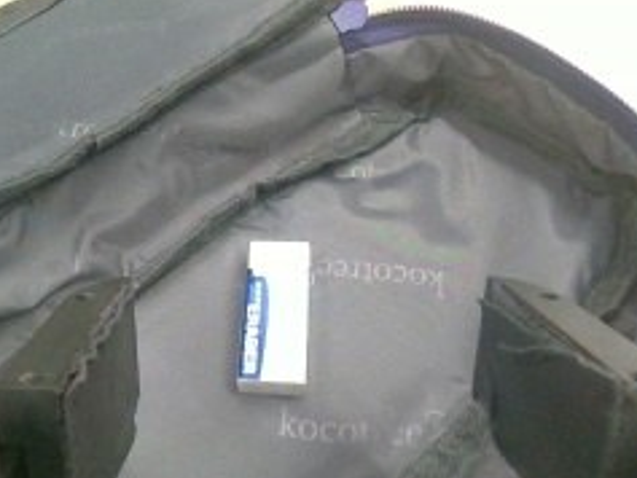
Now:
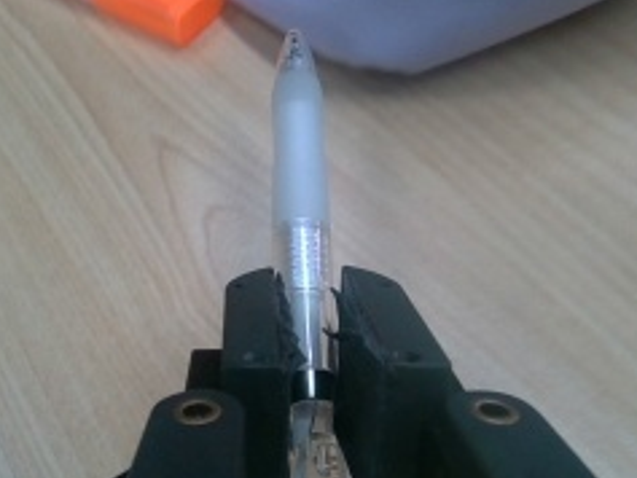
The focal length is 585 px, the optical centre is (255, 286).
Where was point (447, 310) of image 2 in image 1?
out of view
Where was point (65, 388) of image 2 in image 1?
out of view
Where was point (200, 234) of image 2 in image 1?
out of view
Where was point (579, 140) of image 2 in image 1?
out of view
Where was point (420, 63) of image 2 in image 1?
out of view
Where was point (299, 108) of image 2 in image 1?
out of view
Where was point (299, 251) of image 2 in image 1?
out of view
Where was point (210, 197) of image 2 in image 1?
out of view
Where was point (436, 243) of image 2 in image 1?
out of view
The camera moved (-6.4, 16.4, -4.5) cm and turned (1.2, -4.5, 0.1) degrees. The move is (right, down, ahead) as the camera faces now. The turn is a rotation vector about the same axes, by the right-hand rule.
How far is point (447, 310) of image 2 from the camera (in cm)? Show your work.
Same point in image 1: out of view, so can't triangulate
Depth ≈ 14.1 cm
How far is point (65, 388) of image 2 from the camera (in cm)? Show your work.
Same point in image 1: out of view, so can't triangulate
Depth ≈ 13.8 cm
